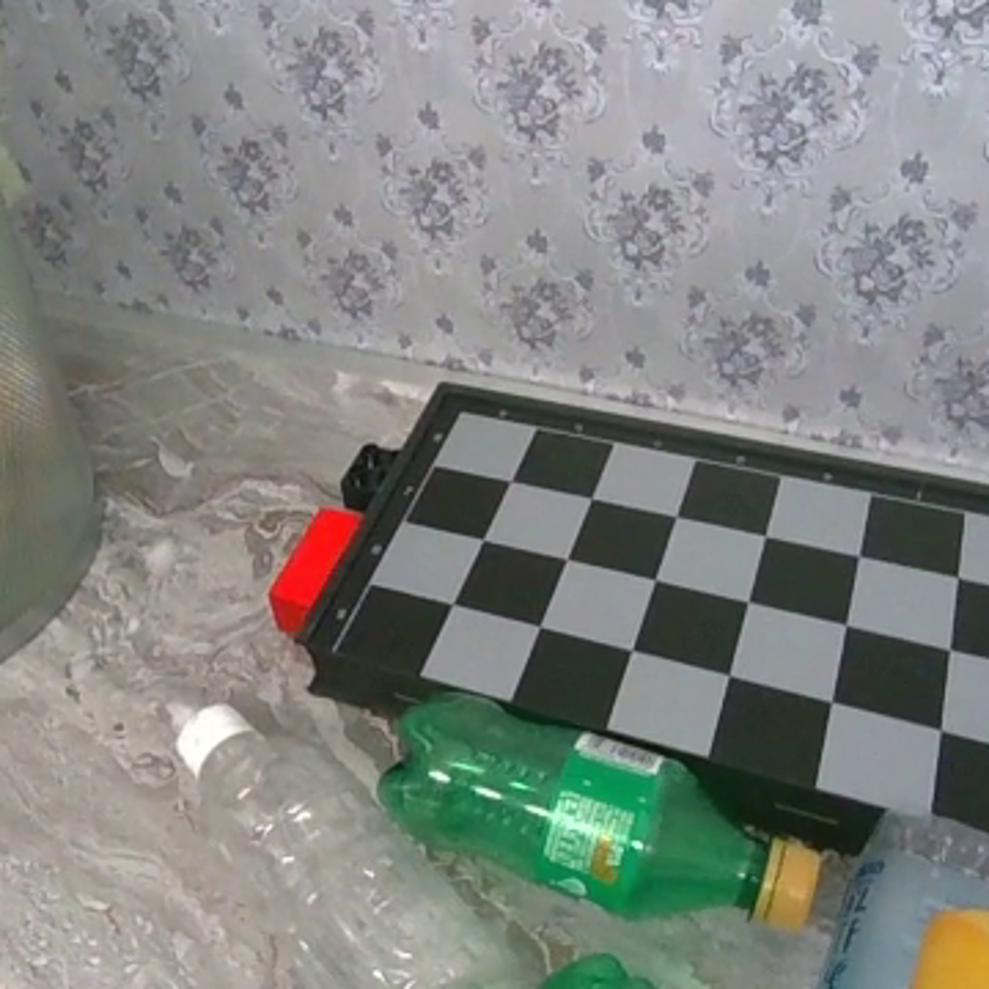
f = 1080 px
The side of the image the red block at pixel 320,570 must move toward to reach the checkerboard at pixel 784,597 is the right.
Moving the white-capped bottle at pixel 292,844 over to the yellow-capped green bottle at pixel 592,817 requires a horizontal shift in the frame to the right.
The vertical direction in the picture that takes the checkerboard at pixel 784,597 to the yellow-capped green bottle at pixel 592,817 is down.
